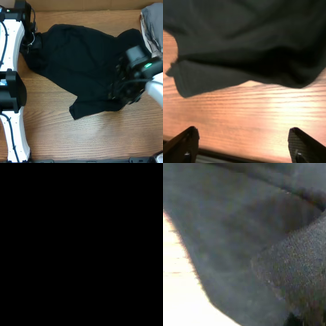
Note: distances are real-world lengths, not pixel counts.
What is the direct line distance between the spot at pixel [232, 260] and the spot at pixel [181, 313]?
6 centimetres
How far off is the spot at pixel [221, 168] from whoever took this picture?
17 centimetres
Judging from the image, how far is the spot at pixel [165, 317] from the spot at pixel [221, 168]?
12 centimetres
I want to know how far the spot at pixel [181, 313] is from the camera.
22 centimetres
